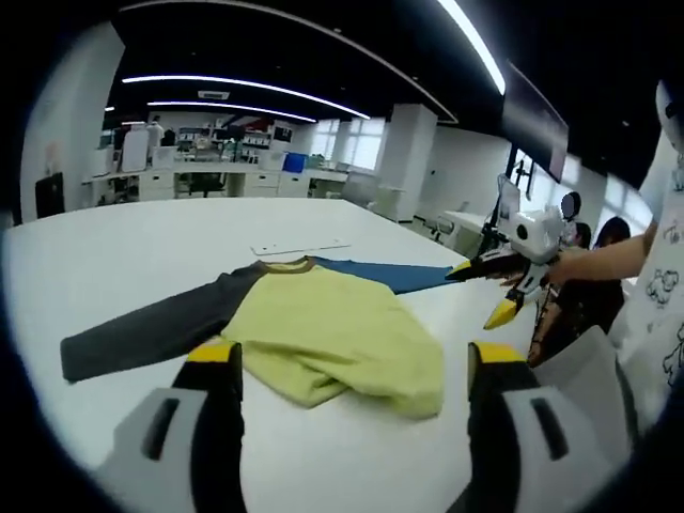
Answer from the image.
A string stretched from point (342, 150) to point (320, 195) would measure 3436 millimeters.
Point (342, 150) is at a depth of 6211 millimeters.
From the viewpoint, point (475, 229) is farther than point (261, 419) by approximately 1933 millimeters.
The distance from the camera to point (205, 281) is 362 millimeters.
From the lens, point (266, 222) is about 732 millimeters away.
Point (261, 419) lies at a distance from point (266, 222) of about 652 millimeters.
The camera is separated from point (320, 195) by 3486 millimeters.
